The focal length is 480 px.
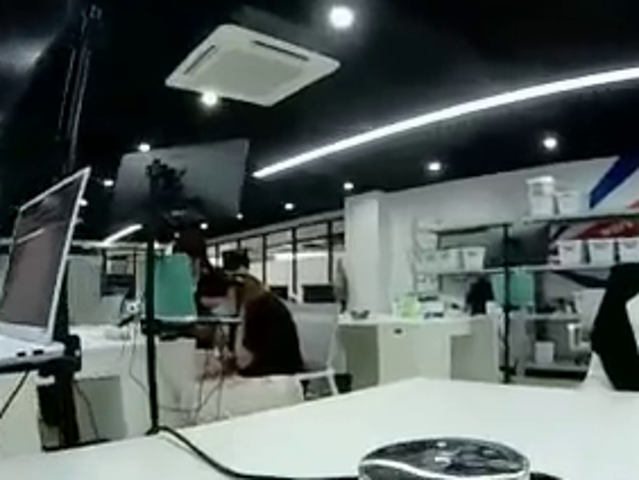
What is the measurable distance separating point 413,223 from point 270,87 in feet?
8.88

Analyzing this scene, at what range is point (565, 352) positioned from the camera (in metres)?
4.22

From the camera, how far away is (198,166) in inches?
76.21

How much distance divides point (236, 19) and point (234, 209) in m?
1.64

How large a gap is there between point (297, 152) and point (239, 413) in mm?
3699

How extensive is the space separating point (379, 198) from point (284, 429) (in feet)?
17.02

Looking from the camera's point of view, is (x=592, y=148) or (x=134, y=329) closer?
(x=134, y=329)

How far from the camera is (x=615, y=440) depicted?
0.44 meters

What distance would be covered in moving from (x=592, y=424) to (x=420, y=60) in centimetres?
355.4

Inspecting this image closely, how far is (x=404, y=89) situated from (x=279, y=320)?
8.911 ft

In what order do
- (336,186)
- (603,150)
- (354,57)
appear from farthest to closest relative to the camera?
(336,186) → (603,150) → (354,57)

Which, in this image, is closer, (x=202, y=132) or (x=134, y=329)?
(x=134, y=329)

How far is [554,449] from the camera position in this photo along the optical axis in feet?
1.46

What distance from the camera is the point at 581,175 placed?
479.2 centimetres

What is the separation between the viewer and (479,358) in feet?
12.14

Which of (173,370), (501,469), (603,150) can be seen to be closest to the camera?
(501,469)

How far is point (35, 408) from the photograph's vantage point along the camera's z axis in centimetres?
166.9

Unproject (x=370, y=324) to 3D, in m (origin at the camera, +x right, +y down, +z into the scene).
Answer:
(0.366, 0.614, 3.420)

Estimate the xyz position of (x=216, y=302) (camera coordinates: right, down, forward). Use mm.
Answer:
(-477, 274, 2161)

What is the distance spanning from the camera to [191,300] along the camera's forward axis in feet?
5.68

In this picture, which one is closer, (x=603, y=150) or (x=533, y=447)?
(x=533, y=447)

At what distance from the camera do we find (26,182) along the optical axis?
5550 mm

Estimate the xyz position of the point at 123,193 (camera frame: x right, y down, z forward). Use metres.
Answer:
(-0.820, -0.212, 1.885)
